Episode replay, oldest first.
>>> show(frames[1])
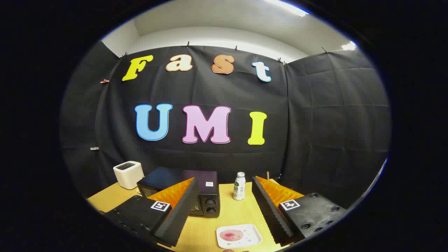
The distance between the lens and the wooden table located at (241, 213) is 15.5 inches.
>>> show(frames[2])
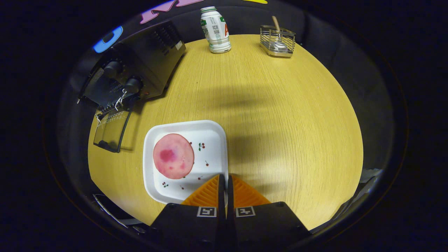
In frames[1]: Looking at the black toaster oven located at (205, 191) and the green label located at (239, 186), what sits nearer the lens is the black toaster oven.
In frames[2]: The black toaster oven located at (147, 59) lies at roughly 5.1 inches from the camera.
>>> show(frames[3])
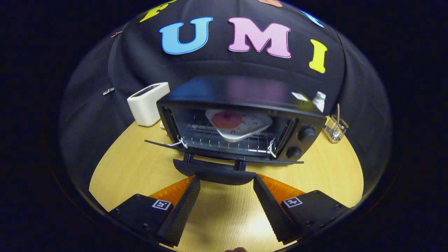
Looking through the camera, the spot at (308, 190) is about 7.4 inches away.
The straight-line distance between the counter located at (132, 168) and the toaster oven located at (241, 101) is 13.9 inches.
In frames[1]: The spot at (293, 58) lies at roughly 44.5 inches from the camera.
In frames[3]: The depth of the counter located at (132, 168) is 9.2 inches.
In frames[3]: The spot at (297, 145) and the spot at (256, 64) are 20.8 inches apart.
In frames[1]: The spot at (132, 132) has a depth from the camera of 27.2 inches.
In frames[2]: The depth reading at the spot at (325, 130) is 5.8 inches.
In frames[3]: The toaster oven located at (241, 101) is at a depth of 6.3 inches.
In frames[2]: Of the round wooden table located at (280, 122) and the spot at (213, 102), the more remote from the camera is the spot at (213, 102).
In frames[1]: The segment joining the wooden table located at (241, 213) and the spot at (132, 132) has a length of 38.6 inches.
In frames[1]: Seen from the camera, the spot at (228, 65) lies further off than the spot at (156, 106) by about 6.1 inches.
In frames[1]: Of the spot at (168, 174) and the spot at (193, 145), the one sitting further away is the spot at (193, 145).
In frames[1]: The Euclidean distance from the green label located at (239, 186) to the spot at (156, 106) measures 33.3 inches.
